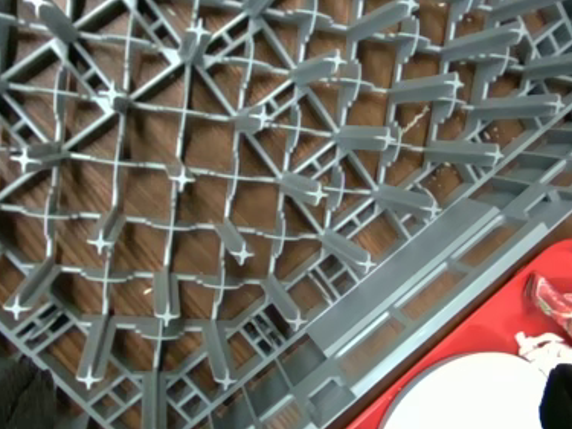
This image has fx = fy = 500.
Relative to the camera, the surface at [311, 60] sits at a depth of 12.7 inches.
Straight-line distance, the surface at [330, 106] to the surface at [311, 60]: 1.6 inches.
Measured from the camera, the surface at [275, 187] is 14.2 inches away.
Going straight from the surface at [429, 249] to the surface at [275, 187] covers 4.8 inches.
